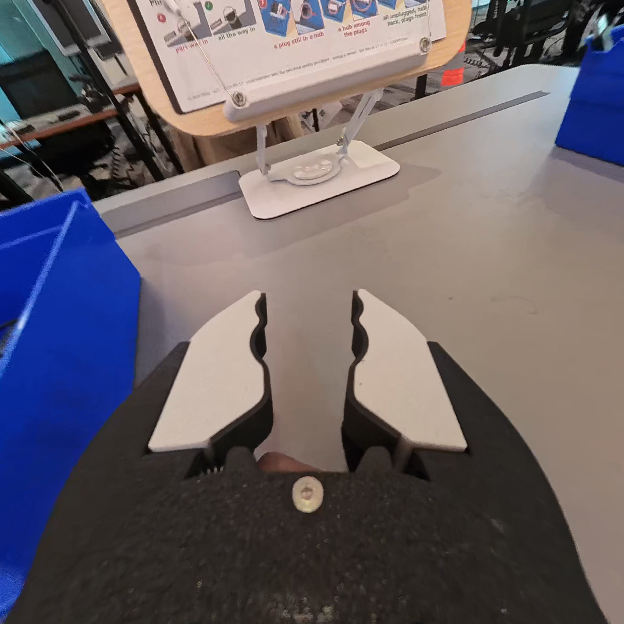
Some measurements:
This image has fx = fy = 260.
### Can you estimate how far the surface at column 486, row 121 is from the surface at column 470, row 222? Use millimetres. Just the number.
294

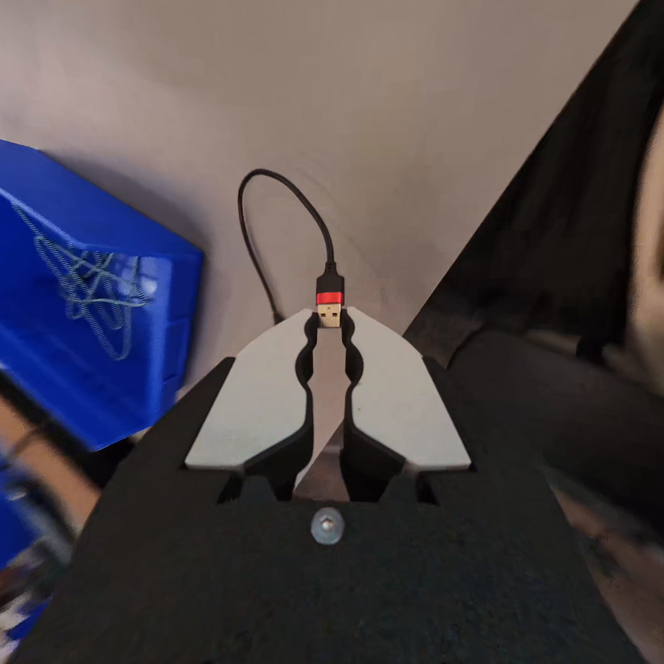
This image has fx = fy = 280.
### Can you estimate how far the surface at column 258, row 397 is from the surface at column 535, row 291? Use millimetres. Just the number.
312

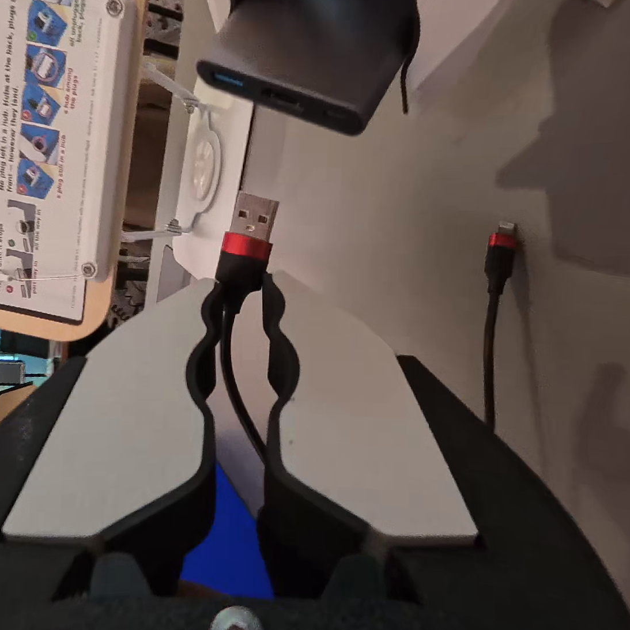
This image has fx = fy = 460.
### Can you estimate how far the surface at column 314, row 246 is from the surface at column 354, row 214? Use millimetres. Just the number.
45

